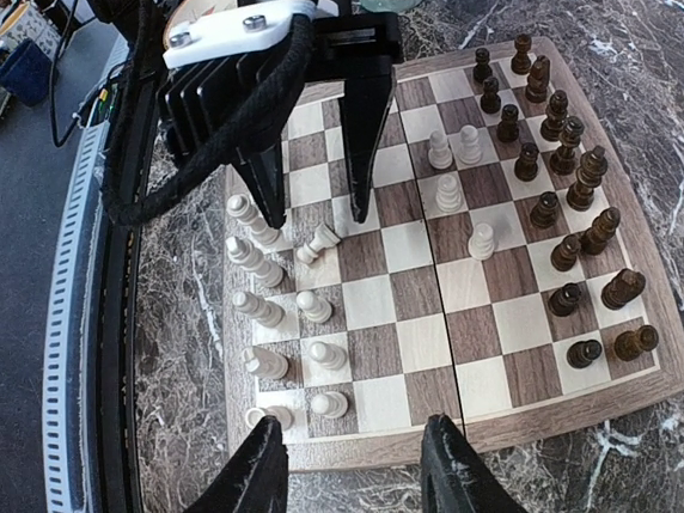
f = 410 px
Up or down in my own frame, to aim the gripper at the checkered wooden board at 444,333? You'd move down.
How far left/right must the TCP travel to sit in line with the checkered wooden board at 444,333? About 5.2 centimetres right, I think.
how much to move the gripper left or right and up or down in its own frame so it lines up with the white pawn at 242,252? The gripper should go 6.1 centimetres left and 2.1 centimetres down.
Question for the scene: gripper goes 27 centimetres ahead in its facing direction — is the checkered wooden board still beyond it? No
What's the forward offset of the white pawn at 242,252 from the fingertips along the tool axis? Something like 13.0 centimetres.
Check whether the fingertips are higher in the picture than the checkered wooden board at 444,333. No.
